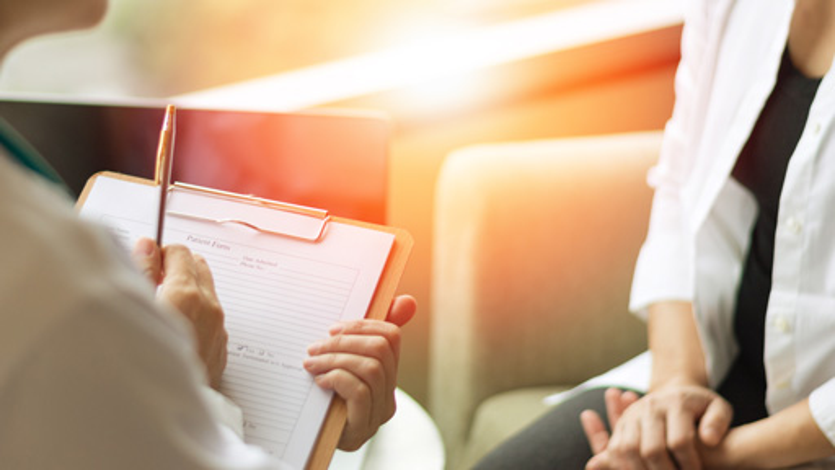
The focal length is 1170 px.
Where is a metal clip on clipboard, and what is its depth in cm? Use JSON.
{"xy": [256, 203], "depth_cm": 90.7}
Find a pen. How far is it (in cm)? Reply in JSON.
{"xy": [165, 165], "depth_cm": 84.0}
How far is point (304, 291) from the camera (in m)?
0.874
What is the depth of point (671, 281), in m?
1.179
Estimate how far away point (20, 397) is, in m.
0.575
